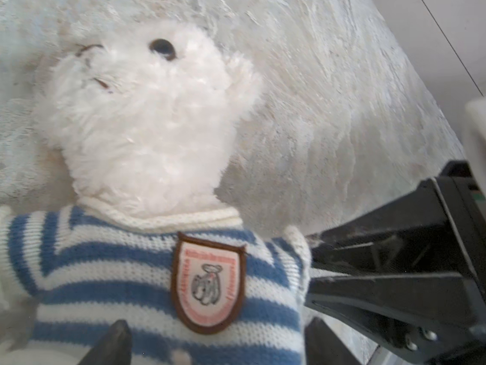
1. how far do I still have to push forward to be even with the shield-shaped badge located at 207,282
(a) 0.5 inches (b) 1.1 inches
b
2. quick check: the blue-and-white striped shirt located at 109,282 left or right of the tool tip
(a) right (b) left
b
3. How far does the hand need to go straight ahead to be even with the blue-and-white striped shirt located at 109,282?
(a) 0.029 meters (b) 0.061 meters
a
